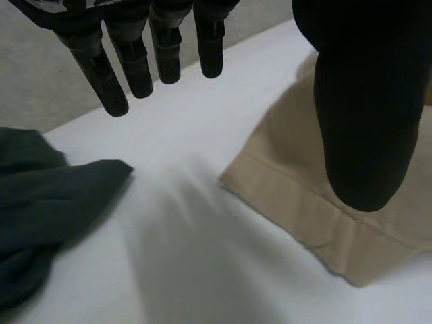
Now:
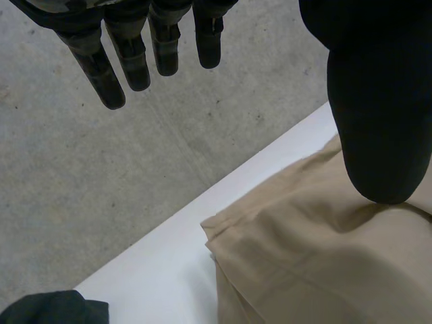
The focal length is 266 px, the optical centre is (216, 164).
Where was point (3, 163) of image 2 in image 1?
out of view
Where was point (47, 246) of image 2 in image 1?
out of view
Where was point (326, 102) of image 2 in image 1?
[291, 19]
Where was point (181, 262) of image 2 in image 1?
[136, 128]
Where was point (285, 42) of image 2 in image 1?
out of view
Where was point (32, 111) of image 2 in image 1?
out of view
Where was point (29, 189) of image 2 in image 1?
out of view
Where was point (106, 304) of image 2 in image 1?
[62, 152]
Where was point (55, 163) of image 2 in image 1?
out of view
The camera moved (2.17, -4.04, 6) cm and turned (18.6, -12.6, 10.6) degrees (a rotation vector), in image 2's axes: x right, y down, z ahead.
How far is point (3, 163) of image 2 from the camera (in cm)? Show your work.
Match in image 1: out of view, so can't triangulate
Depth ≈ 52.6 cm
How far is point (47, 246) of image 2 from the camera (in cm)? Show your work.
Match in image 1: out of view, so can't triangulate
Depth ≈ 55.3 cm
